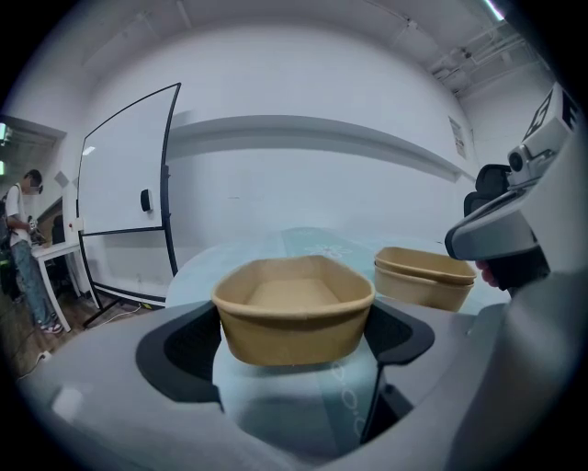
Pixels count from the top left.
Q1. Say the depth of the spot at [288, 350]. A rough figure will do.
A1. Roughly 8 centimetres.

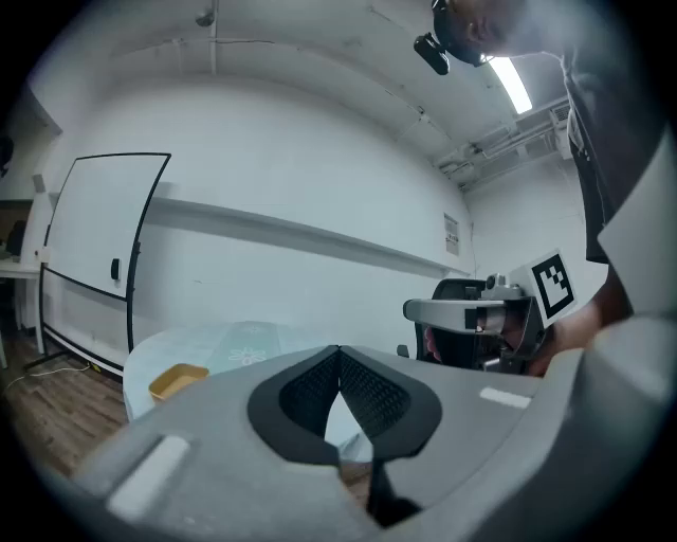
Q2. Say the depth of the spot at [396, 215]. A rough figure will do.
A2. Roughly 149 centimetres.

